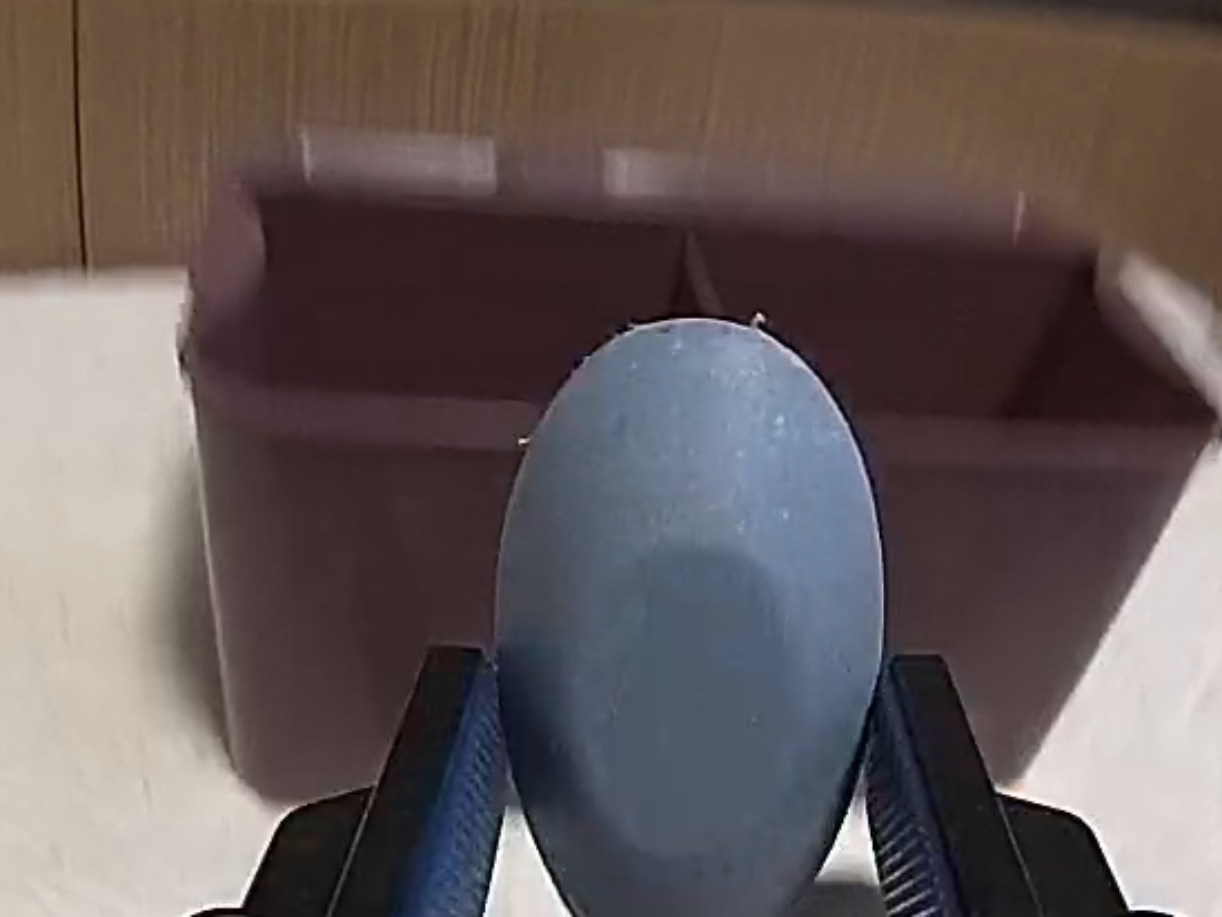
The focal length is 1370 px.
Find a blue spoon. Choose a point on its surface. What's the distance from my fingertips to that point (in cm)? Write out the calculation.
Where the fingertips would meet: at (674, 682), depth ~ 13.1 cm
Blue spoon: at (691, 544), depth ~ 10.8 cm
Forward = object depth - fingertip depth = 10.8 - 13.1 = -2.3 cm
Right of the fingertips ~ 0.1 cm
Down from the fingertips ~ -1.7 cm
Distance = sqrt(forward**2 + right**2 + down**2) = sqrt((-2.3)**2 + 0.1**2 + (-1.7)**2) = 2.9 cm
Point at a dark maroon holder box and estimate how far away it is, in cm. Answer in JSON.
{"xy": [395, 312], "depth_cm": 26.3}
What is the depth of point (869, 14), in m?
0.434
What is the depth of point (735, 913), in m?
0.114
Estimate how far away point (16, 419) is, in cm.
33.4
